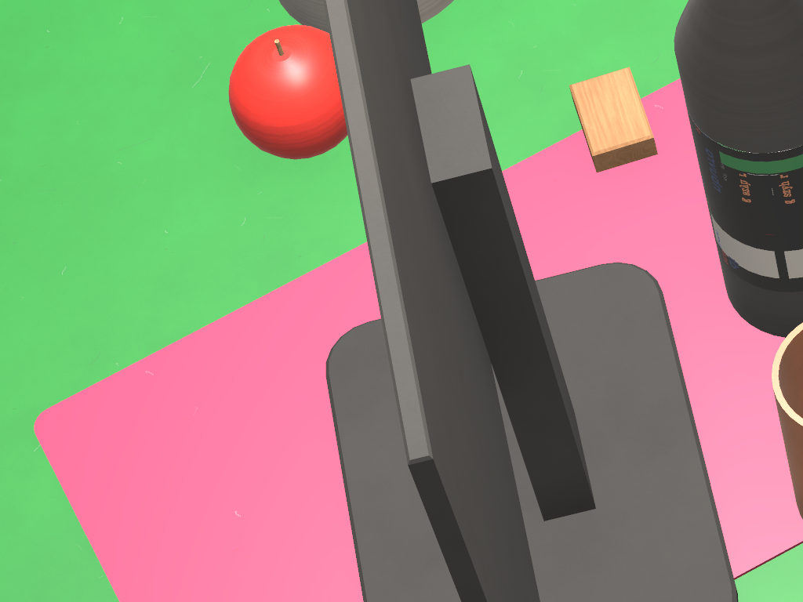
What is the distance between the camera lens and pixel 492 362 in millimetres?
1375

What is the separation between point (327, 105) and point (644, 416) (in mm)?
239

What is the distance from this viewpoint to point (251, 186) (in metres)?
1.65

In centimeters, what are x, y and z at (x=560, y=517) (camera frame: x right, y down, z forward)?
(7.4, 10.1, 148.5)

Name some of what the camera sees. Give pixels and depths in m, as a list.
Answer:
- block (613, 119): 1.601 m

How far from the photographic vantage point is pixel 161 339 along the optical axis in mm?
1605

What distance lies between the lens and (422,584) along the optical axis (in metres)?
1.48

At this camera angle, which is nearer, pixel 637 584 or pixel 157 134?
pixel 637 584

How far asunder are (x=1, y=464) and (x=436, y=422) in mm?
604

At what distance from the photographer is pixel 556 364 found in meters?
1.44

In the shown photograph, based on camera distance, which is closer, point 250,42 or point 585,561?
point 585,561

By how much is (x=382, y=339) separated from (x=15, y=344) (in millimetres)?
197

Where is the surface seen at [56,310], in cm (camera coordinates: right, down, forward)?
(-17.7, 0.5, 162.9)

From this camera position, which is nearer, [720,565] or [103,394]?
[720,565]

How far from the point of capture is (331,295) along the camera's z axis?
1.60m

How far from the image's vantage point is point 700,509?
1.47 metres

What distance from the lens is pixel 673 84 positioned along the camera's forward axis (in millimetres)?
1627

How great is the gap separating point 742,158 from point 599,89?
21.3cm
